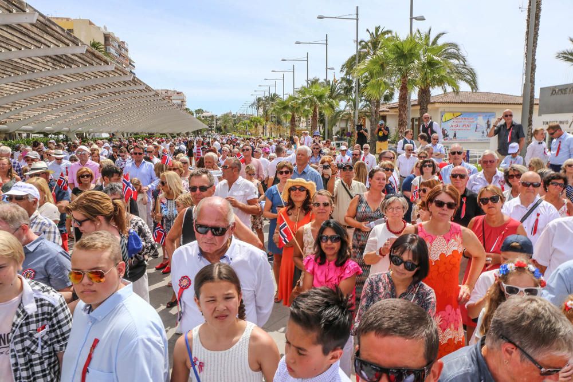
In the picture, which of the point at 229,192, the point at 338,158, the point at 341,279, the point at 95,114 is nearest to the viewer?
the point at 341,279

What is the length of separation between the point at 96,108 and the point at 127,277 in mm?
28726

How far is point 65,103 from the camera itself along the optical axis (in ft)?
88.5

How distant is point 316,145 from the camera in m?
10.9

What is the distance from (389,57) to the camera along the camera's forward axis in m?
18.2

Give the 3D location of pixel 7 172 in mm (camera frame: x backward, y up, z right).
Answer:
(-6988, 332, -4910)

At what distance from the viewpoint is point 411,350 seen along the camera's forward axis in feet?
5.13

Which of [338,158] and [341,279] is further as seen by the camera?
[338,158]

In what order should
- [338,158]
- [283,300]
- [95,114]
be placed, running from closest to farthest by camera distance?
[283,300], [338,158], [95,114]

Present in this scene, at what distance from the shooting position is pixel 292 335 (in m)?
1.85

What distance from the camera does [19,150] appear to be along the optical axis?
16953 mm

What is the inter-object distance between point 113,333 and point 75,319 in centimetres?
37

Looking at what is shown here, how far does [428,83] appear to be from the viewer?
18.8 metres

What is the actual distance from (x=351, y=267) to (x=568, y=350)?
77.5 inches

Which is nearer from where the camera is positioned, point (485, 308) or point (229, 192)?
point (485, 308)

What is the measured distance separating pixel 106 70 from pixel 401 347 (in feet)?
58.0

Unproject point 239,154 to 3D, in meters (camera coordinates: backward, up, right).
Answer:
(-12.41, 1.14, -1.48)

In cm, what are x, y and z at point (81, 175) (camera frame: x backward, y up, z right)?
(-589, 23, -304)

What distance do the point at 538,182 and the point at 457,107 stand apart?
3747 centimetres

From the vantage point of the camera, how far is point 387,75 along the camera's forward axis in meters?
19.2

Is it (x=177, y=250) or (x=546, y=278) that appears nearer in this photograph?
(x=177, y=250)

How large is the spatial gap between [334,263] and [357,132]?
49.1ft

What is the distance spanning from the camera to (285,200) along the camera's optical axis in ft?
16.8
